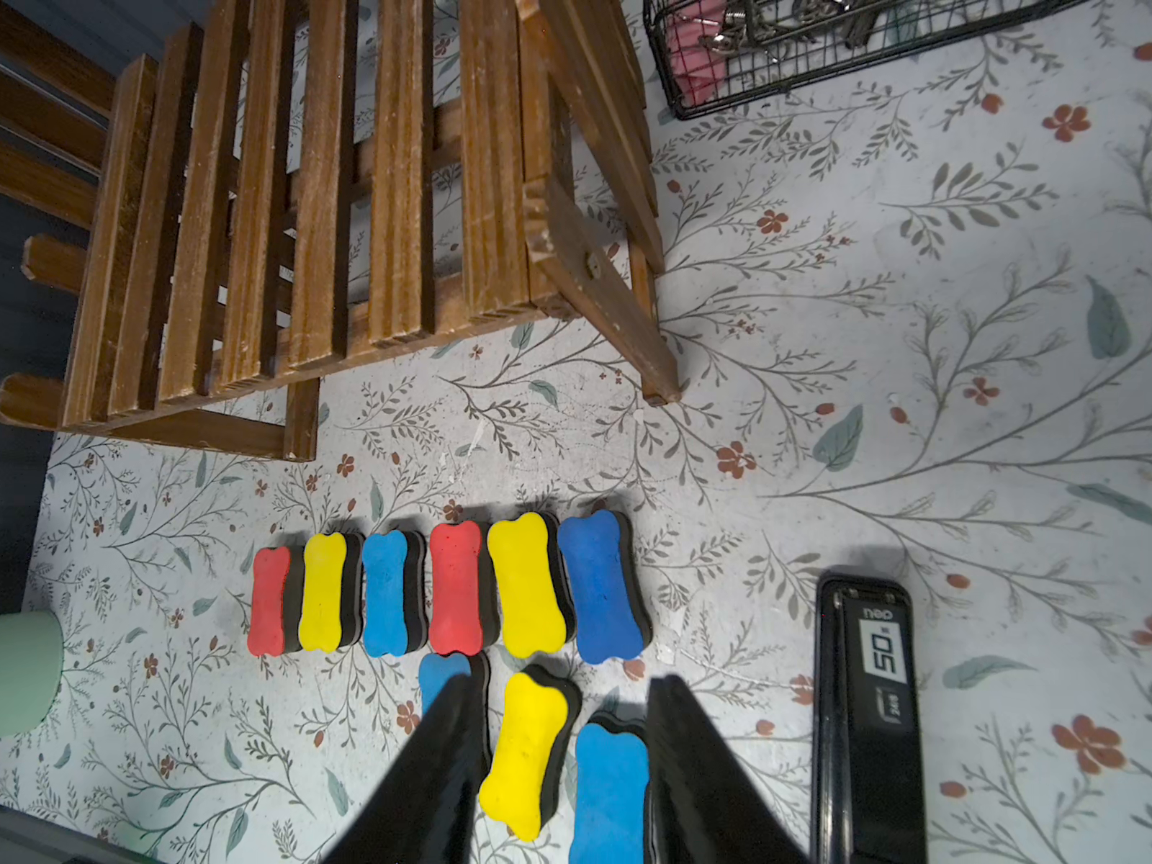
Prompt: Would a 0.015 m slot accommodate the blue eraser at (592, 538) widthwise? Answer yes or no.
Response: no

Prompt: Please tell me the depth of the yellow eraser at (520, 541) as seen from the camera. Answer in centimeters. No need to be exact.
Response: About 28 cm.

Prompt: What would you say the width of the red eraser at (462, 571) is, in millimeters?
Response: Close to 39 mm.

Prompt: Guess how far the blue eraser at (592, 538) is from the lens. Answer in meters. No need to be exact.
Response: Around 0.26 m.

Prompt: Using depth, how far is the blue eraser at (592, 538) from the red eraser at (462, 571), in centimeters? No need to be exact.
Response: My estimate is 9 cm.

